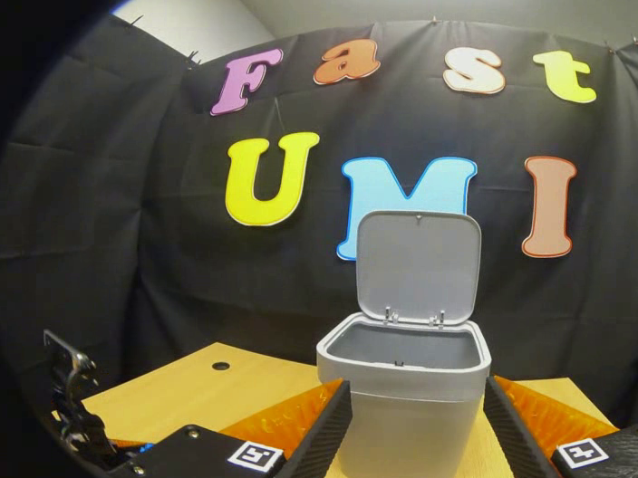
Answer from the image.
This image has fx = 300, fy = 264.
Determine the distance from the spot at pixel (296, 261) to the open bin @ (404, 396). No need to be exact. 58 centimeters
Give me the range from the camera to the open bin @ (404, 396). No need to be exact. 25 centimeters
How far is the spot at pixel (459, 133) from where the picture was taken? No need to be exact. 64 centimeters
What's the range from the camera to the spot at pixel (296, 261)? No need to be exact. 80 centimeters
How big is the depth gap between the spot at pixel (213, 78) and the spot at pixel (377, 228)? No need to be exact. 52 centimeters
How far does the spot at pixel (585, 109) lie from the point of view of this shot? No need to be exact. 49 centimeters
